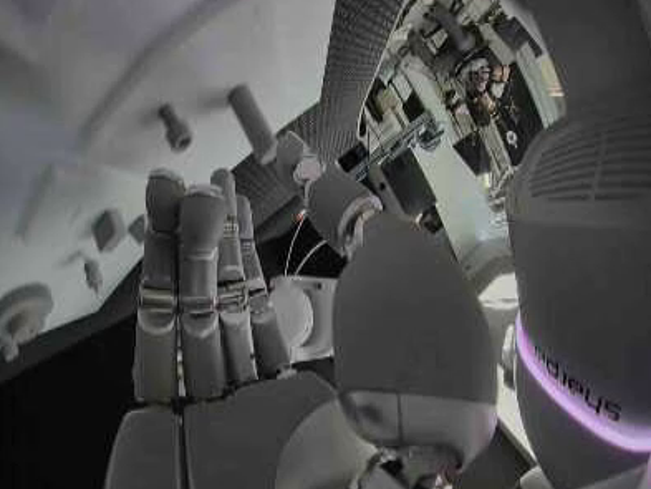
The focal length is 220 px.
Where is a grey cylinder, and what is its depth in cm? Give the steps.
Pixel: (262, 140)
Edges: (237, 89), (271, 160)
Size in pixels = sqrt((271 - 237)^2 + (160 - 89)^2) = 79 px
Physical size: about 4.7 cm
Distance = focal length * physical size / size in pixels = 220 * 4.7 / 79 = 13.1 cm
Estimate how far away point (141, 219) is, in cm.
15.8
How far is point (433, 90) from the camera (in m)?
2.434
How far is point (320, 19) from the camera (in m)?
0.121
